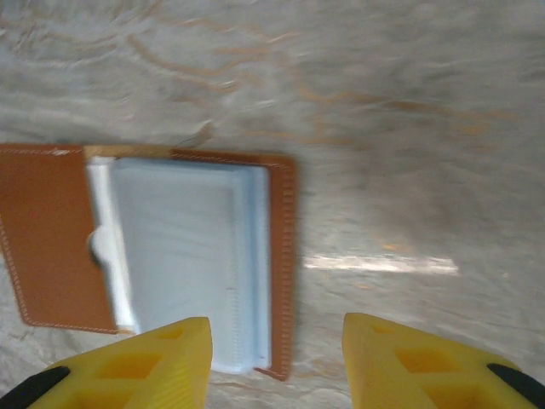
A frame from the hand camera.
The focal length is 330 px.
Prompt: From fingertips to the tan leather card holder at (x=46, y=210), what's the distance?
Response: Roughly 13.6 cm.

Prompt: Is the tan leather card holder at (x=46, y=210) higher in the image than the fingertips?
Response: Yes.

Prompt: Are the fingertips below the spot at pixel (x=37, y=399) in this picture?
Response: No.

